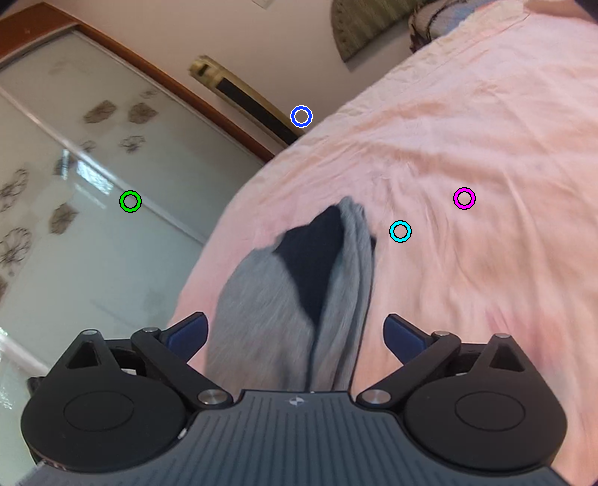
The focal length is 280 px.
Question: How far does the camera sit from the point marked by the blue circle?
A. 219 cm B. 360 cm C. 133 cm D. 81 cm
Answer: C. 133 cm

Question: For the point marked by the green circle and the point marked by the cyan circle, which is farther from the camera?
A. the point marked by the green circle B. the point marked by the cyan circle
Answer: A. the point marked by the green circle

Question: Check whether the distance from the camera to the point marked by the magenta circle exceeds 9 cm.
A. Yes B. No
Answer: A. Yes

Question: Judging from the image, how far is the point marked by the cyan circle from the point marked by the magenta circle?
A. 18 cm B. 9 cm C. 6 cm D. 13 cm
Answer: C. 6 cm

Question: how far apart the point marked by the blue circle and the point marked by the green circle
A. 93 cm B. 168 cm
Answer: A. 93 cm

